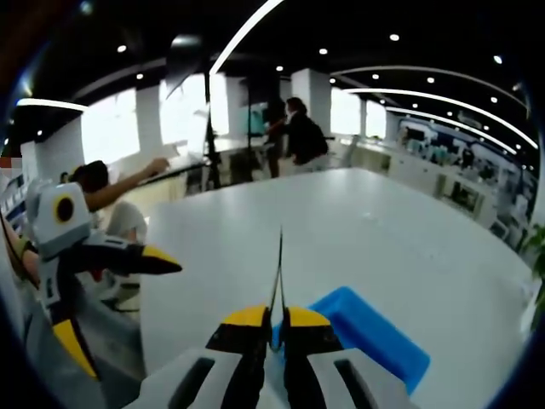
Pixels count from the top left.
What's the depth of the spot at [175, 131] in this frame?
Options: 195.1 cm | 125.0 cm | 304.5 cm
304.5 cm
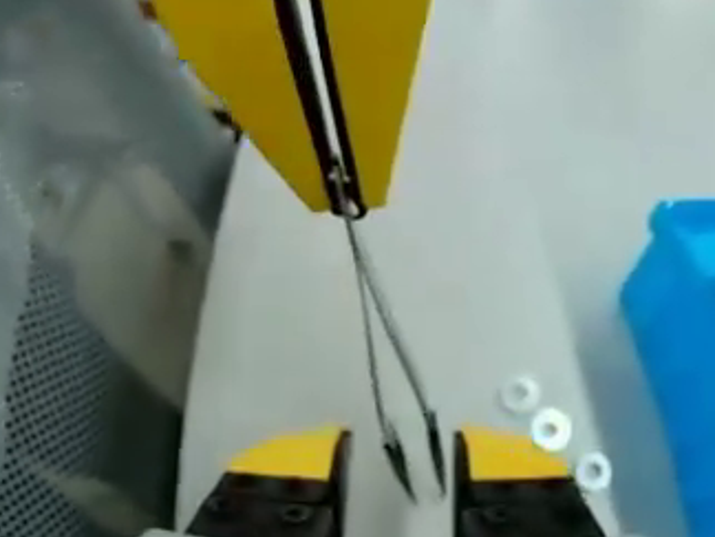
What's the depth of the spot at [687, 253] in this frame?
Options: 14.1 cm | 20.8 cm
14.1 cm
